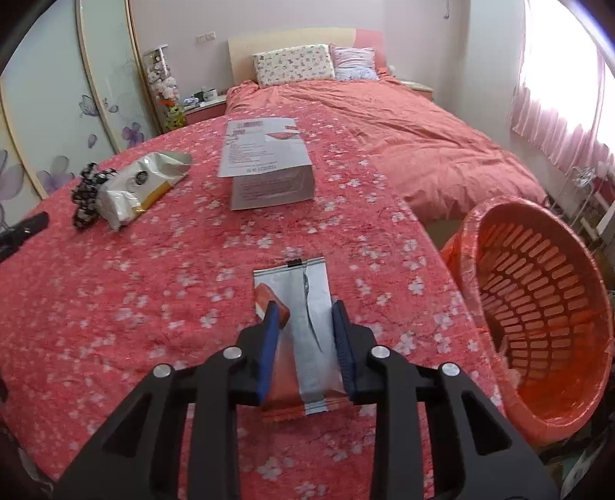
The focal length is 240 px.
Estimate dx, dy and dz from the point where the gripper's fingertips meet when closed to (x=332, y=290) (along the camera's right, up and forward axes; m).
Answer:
(0.014, 0.014, 0.007)

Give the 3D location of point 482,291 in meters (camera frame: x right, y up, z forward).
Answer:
(0.292, -0.066, 0.309)

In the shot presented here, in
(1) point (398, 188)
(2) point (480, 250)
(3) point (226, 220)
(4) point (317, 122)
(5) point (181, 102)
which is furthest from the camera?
(5) point (181, 102)

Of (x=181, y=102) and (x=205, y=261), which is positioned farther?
(x=181, y=102)

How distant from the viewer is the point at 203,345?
118 millimetres

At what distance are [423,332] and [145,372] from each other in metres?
0.17

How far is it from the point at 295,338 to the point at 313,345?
0.40 inches

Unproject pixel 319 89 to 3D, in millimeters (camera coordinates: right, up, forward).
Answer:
(100, 1159, 1407)

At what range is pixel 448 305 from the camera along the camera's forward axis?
0.403 feet

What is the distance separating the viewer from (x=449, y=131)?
90.2 cm

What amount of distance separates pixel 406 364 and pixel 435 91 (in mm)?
3178

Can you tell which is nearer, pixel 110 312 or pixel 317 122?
pixel 110 312

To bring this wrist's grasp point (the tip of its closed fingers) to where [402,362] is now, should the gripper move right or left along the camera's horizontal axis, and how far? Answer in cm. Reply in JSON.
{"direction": "right", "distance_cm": 3.2}

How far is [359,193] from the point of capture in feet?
0.63

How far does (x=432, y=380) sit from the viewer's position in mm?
64

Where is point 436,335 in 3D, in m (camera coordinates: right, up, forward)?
(0.073, -0.047, 0.113)

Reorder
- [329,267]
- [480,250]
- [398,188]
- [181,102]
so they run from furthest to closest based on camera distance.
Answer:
1. [181,102]
2. [398,188]
3. [480,250]
4. [329,267]

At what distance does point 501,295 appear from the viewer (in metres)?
0.29

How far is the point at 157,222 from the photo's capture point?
18.9 cm

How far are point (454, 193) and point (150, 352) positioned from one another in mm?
749

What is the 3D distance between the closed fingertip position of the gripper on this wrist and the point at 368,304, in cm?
3.5

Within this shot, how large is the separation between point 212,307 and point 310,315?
61 millimetres

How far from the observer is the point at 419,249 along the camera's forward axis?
152 millimetres

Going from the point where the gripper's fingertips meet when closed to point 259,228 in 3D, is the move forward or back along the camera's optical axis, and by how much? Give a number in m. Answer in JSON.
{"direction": "forward", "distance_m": 0.044}

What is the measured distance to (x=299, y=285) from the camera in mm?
135

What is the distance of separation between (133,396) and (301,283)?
0.10 meters
